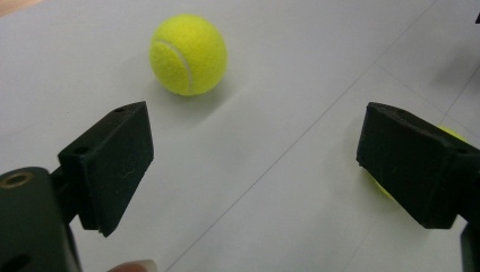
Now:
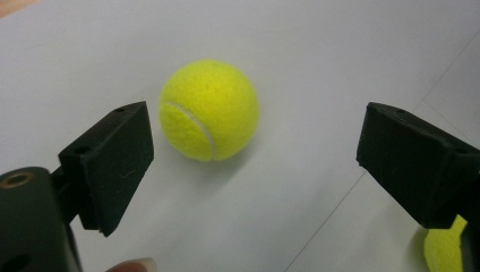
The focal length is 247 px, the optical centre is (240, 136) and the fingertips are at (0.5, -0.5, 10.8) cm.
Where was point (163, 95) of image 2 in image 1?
[153, 38]
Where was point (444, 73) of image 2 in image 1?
[392, 43]
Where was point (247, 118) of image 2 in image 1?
[220, 59]
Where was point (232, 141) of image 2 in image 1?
[208, 77]
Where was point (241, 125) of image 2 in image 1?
[215, 64]
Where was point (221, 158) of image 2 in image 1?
[199, 92]
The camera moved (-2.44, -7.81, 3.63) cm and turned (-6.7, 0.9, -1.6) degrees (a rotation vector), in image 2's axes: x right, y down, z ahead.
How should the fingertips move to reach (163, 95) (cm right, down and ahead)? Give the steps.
In image 1: (153, 38)
Lens distortion: small
With the camera's turn undone = (153, 38) rotated by (6.7, -0.9, 1.6) degrees = (147, -1)
Parallax in y = -1 − 95 = -96 px
Pixels from centre = -1 − 136 = -137 px
Depth = (focal length × move down − pixels from centre × move ahead) / parallax = (247 × (-7.81) − (-137) × 3.63) / (-96) = (-1929.07 − (-497.31)) / (-96) = -1431.76 / (-96) = 14.9 cm
Right of the camera = (x − centre x) × depth / focal length = (163 − 240) × 14.9 / 247 = -4.6 cm
Down from the camera = (y − centre y) × depth / focal length = (95 − 136) × 14.9 / 247 = -2.5 cm
From the fingertips = (right, down, depth) − fingertips = (-4.6, -2.5, 14.9) − (0.5, -0.5, 10.8) = (-5.1, -2.0, 4.1) cm
Between the fingers? no
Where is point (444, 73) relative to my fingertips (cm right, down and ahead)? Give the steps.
In image 1: (392, 43)
Lens distortion: small
With the camera's turn undone = (392, 43) rotated by (6.7, -0.9, 1.6) degrees = (397, 14)
Parallax in y = 14 − 73 = -59 px
Pixels from centre = 14 − 136 = -122 px
Depth = (focal length × move down − pixels from centre × move ahead) / parallax = (247 × (-7.81) − (-122) × 3.63) / (-59) = (-1929.07 − (-442.86)) / (-59) = -1486.21 / (-59) = 25.2 cm
Right of the camera ≈ 21.1 cm
Down from the camera ≈ -6.6 cm
From the fingertips = (right, down, depth) − fingertips = (21.1, -6.6, 25.2) − (0.5, -0.5, 10.8) = (20.6, -6.1, 14.4) cm
Between the fingers? no
